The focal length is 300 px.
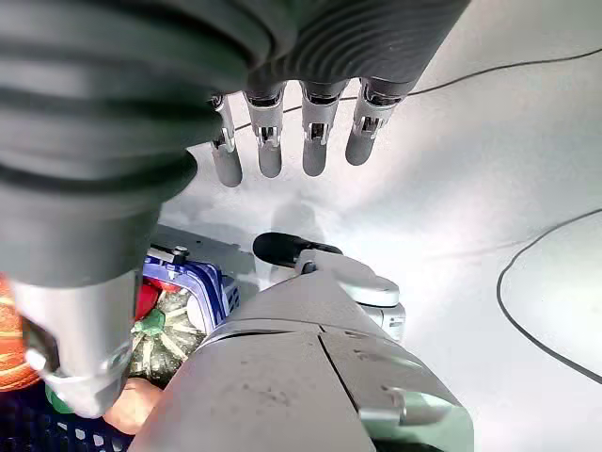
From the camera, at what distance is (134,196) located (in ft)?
0.147

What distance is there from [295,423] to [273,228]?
561 millimetres

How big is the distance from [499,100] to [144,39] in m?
0.712

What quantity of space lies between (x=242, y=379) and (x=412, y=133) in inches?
23.44

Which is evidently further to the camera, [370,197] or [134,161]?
[370,197]

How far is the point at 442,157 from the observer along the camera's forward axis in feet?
1.905

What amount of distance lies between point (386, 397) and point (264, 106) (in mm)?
120

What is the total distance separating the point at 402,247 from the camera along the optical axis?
0.625 metres

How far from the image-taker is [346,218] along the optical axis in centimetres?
62.0

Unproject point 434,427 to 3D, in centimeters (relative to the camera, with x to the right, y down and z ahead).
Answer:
(5.0, 6.4, 10.1)

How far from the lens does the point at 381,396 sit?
0.098 m

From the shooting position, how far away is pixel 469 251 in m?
0.612

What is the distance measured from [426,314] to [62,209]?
70.9cm

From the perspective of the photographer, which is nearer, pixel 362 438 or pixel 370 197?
pixel 362 438

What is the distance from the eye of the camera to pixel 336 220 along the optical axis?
62.3 cm

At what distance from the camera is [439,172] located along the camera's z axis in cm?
58.7

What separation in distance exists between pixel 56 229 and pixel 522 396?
871mm

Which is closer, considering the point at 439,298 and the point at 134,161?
the point at 134,161

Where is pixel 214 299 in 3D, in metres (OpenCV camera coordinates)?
(-0.109, 0.091, 0.449)

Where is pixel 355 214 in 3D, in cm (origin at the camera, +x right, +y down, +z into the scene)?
(14.2, -5.4, 61.6)

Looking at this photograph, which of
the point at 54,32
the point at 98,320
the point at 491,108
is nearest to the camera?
the point at 54,32

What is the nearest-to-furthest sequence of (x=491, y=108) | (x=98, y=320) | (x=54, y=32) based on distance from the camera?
1. (x=54, y=32)
2. (x=98, y=320)
3. (x=491, y=108)

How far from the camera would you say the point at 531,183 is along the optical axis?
581mm
